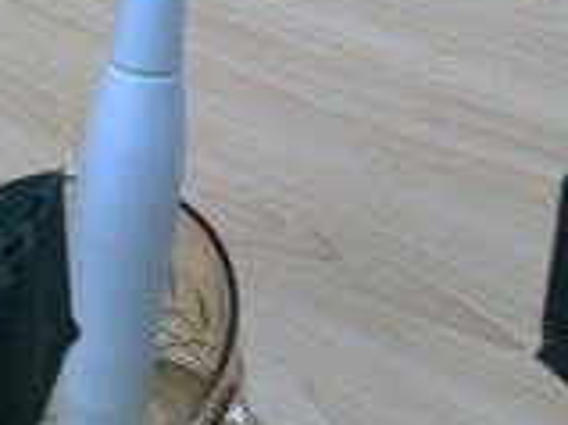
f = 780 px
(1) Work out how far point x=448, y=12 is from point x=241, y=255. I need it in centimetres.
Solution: 16.3 centimetres
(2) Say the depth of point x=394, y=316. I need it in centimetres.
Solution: 28.2 centimetres
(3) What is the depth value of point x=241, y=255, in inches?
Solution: 11.7 inches
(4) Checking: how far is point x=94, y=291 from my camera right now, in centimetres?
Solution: 17.8 centimetres
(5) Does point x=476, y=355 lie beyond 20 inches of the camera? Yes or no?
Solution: no
